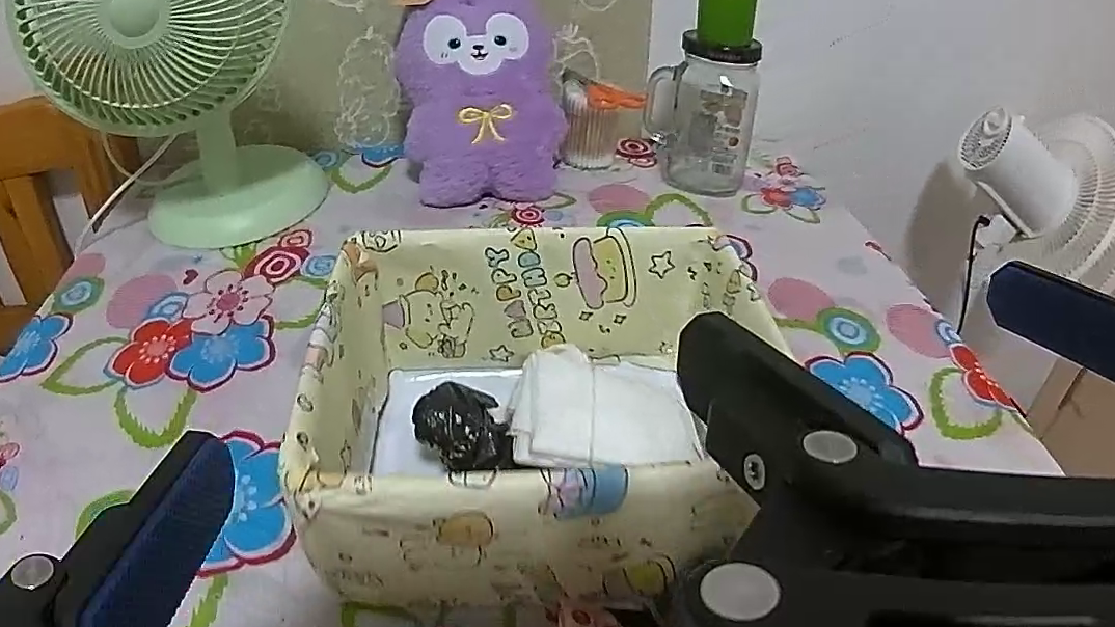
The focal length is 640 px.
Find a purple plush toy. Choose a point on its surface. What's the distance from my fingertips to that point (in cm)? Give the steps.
Where the fingertips would meet: at (493, 421), depth ≈ 13.1 cm
Purple plush toy: at (473, 56), depth ≈ 51.8 cm
Forward = object depth − fingertip depth = 51.8 − 13.1 = 38.7 cm
Right of the fingertips ≈ -1.7 cm
Down from the fingertips ≈ -20.1 cm
Total distance = √(forward² + right² + down²) = √(38.7² + (-1.7)² + (-20.1)²) = 43.6 cm
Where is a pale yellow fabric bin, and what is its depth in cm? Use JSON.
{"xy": [462, 296], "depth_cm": 32.7}
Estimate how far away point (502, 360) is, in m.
0.348
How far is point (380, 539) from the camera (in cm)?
20.2
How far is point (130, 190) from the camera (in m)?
0.586
